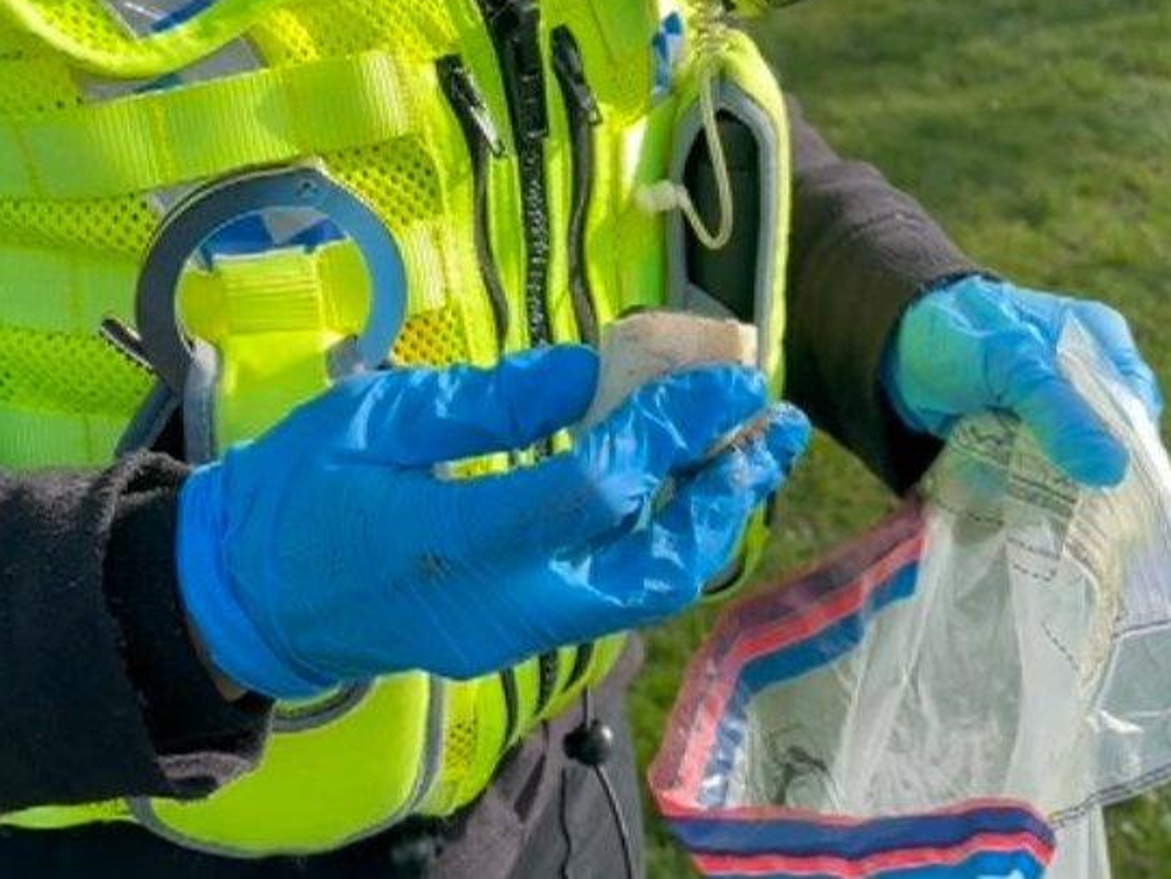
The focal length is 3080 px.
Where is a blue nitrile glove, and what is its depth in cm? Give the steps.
Pixel: (472, 547)
Endpoints: (182, 582), (804, 443)
Size in pixels = sqrt((804 - 182)^2 + (582 - 443)^2) = 637 px
Actual size ≈ 19.1 cm
Distance = focal length * actual size / size in pixels = 3080 * 19.1 / 637 = 92.4 cm
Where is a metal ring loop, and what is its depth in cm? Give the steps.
Pixel: (249, 204)
Endpoints: (137, 277), (398, 249)
Size in pixels = sqrt((398 - 137)^2 + (277 - 249)^2) = 262 px
Actual size ≈ 8.5 cm
Distance = focal length * actual size / size in pixels = 3080 * 8.5 / 262 = 99.9 cm
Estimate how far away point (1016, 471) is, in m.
1.23
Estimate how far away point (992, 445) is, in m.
1.24
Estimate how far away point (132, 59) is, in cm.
96.5
